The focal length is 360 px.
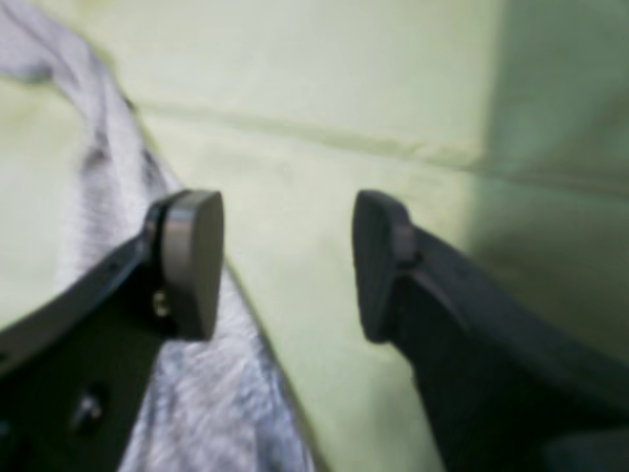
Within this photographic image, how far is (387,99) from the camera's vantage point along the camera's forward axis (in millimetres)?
250

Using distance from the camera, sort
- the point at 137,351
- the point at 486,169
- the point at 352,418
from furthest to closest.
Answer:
the point at 486,169 → the point at 352,418 → the point at 137,351

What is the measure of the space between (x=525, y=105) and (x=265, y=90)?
173mm

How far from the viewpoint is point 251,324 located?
196 millimetres

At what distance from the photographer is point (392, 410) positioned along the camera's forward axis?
17.5cm

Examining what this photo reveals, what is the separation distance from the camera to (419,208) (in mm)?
217

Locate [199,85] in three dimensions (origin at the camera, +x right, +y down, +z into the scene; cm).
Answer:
(-8.9, -11.6, 27.1)

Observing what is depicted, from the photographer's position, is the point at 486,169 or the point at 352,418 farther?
the point at 486,169

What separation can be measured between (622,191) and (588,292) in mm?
66

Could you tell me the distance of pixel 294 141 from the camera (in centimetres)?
24.3

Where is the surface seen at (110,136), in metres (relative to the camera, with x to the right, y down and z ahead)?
(-0.154, -0.075, 0.258)

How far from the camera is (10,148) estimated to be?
262 millimetres

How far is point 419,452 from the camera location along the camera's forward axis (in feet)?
0.548

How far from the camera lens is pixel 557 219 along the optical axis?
208 mm

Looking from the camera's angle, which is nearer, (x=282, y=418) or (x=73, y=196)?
(x=282, y=418)

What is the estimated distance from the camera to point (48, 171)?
249 mm

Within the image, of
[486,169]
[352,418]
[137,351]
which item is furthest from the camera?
[486,169]

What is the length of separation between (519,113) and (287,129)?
0.148m

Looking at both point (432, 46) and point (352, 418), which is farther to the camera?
point (432, 46)

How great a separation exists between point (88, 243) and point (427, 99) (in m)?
0.243

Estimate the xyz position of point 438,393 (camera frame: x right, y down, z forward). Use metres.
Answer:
(0.025, 0.032, 0.075)

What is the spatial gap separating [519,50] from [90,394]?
309 mm

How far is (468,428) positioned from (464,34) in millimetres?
281
